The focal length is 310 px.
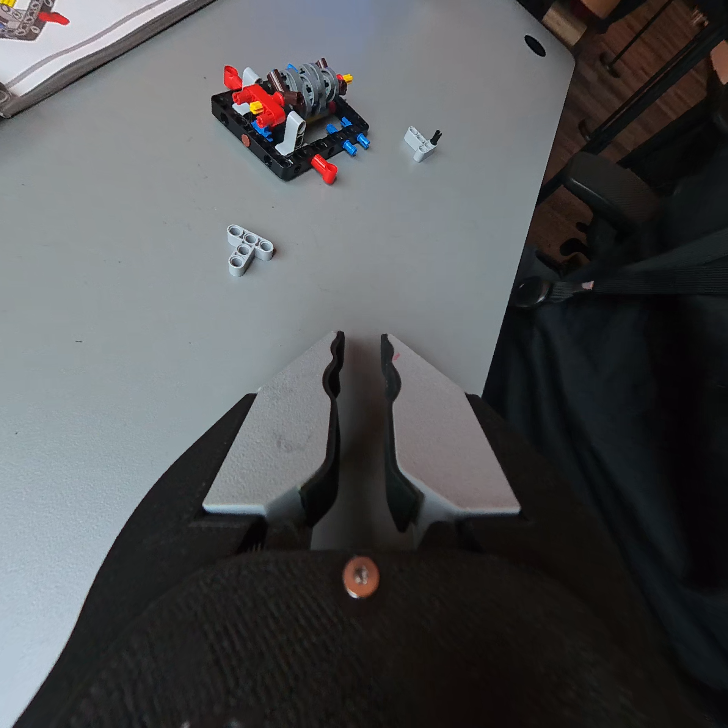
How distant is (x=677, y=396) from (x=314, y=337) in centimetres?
22.7

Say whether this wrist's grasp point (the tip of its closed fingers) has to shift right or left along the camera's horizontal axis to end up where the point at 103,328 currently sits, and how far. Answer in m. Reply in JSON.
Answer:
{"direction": "left", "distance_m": 0.107}

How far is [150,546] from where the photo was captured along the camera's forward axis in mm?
57

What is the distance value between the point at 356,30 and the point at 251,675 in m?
0.387

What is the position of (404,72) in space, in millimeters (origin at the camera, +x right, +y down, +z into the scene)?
(35, -252, 264)

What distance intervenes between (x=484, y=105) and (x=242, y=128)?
0.836 feet

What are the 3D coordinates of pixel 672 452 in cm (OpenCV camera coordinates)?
(18.6, 5.3, 18.4)

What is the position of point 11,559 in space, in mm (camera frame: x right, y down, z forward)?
(-113, 62, 98)

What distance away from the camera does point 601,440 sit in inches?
8.44

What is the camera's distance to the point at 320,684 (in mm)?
40

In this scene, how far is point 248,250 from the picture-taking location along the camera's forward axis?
154 millimetres

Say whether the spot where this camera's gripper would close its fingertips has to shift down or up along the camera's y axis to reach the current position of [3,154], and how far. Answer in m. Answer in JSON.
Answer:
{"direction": "up", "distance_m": 0.076}

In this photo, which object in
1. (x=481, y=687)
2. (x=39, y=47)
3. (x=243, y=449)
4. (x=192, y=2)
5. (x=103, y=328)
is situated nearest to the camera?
(x=481, y=687)

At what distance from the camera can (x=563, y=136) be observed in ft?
6.106

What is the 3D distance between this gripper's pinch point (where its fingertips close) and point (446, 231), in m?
0.124

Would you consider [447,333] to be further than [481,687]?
Yes

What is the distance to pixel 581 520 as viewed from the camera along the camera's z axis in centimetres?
6.2

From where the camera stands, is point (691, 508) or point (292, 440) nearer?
point (292, 440)

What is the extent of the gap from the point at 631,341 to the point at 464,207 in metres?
0.161

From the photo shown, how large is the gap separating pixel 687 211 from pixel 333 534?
37.3 cm

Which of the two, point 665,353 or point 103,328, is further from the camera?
point 665,353

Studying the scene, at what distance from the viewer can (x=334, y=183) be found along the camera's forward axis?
197mm

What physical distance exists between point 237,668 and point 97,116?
0.231 metres

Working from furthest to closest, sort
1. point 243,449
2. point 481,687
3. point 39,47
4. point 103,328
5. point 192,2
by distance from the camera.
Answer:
point 192,2, point 39,47, point 103,328, point 243,449, point 481,687

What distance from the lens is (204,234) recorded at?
15.4 centimetres

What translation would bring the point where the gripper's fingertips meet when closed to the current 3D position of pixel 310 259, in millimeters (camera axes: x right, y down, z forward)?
(-30, -44, 21)

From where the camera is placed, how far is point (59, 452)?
110 mm
